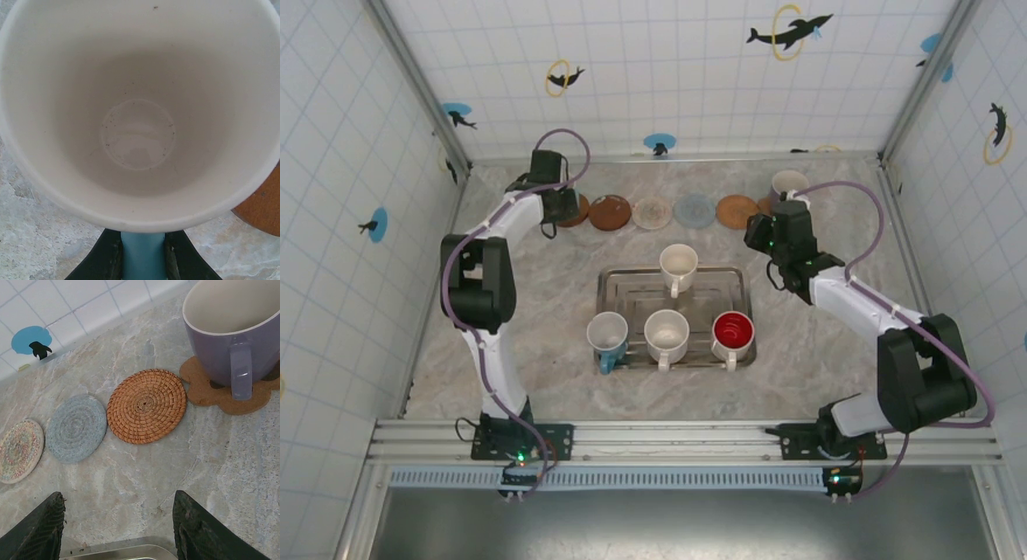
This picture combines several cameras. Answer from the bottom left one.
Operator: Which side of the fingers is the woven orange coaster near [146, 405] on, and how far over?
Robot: right 0.037 metres
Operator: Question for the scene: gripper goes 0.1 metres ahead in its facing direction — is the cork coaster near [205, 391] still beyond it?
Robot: yes
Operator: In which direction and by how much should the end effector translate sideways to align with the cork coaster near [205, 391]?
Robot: right 0.100 metres
